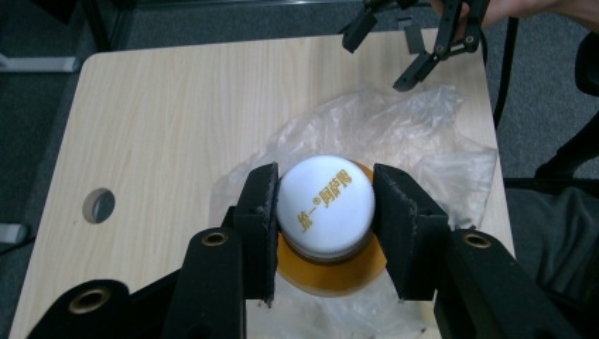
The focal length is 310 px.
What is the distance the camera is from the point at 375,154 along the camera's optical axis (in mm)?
376

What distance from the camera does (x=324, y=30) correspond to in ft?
4.08

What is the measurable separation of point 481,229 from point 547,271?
0.14 meters

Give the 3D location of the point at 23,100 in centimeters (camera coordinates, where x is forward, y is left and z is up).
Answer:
(134.9, 122.1, 30.2)

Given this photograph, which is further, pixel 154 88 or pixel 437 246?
pixel 154 88

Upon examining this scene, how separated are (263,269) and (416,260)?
0.122 ft

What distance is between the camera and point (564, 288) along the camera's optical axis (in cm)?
38.2

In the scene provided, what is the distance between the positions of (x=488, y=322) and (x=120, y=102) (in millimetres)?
528

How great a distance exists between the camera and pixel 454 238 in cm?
6.9

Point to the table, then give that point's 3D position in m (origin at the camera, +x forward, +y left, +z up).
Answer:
(163, 112), at (0.446, 0.197, 0.083)

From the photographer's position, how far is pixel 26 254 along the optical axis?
1.14 metres

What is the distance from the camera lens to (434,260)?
2.91 inches

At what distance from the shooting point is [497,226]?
0.34 metres

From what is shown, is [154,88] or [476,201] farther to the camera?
[154,88]

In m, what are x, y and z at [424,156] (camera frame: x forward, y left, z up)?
(0.347, -0.144, 0.015)

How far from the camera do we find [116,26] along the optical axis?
138.3cm

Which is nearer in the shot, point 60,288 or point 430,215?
point 430,215

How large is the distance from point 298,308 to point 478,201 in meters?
0.23
